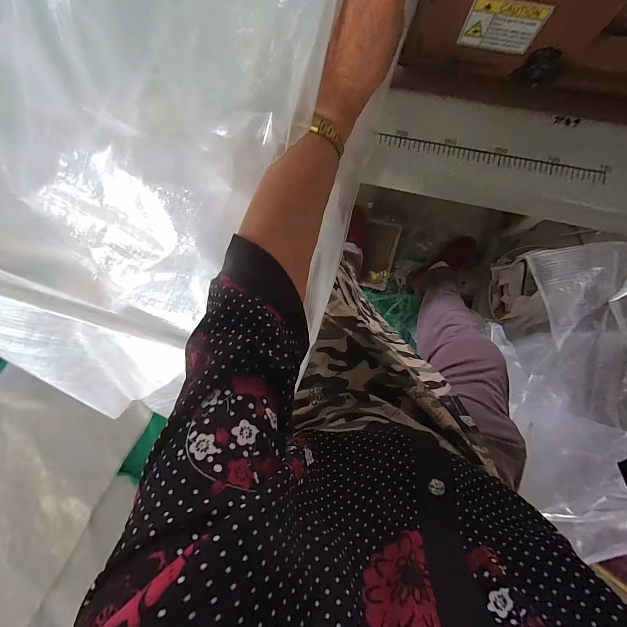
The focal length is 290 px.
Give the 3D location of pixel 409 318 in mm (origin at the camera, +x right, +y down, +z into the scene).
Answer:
(315, 16, 960)

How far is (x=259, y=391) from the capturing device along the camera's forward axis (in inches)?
7.41

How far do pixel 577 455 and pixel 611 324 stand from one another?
248mm

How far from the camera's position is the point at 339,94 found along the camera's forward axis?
251 millimetres

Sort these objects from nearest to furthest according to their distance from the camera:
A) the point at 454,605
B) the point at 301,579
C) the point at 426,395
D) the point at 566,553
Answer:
1. the point at 301,579
2. the point at 454,605
3. the point at 566,553
4. the point at 426,395

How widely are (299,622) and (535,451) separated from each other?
614 mm

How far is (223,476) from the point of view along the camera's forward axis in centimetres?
15.0

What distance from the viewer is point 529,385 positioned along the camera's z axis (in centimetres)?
71.1

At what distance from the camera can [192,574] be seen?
11.2 centimetres

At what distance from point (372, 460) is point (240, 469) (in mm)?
143

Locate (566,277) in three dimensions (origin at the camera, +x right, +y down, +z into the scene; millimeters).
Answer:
(505, -72, 591)

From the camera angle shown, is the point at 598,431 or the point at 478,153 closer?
the point at 478,153

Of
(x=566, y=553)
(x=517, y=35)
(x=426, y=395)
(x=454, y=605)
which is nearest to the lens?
(x=454, y=605)

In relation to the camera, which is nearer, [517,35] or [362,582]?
[362,582]

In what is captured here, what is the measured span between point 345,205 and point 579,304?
0.61 meters

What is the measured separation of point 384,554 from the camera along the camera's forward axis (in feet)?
0.65

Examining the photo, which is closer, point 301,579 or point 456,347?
point 301,579

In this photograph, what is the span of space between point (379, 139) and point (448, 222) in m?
0.84

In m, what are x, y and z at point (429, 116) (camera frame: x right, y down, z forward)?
(0.132, -0.224, 0.335)

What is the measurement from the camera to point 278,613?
133mm

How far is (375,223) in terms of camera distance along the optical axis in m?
0.91

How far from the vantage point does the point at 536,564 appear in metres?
0.21

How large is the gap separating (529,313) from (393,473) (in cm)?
78.4
